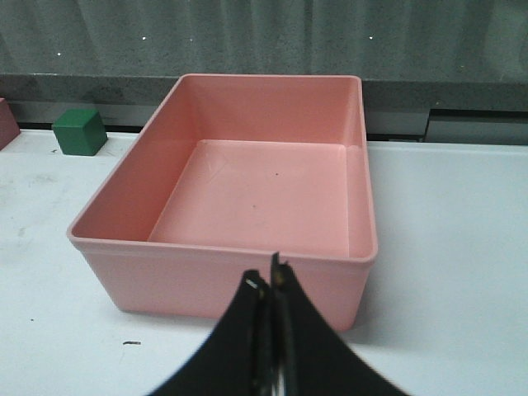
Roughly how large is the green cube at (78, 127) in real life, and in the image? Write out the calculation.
Physical size ≈ 7.6 cm
Opposite edges: (70, 108), (89, 155)
Size in the image = √((89 - 70)² + (155 - 108)²) = 51 px
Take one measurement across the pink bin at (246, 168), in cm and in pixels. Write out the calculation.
Physical size ≈ 23.7 cm
Opposite edges: (91, 199), (372, 203)
Size in the image = √((372 - 91)² + (203 - 199)²) = 281 px
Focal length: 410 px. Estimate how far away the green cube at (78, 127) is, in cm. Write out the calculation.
Distance from the camera = focal length · physical size / size in the image = 410 · 7.6 / 51 = 61.1 cm
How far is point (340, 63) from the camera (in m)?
0.58
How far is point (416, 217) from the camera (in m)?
0.46
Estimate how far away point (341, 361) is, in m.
0.07
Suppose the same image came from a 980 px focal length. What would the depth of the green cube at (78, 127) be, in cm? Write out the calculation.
Distance from the camera = focal length · physical size / size in the image = 980 · 7.6 / 51 = 146.0 cm
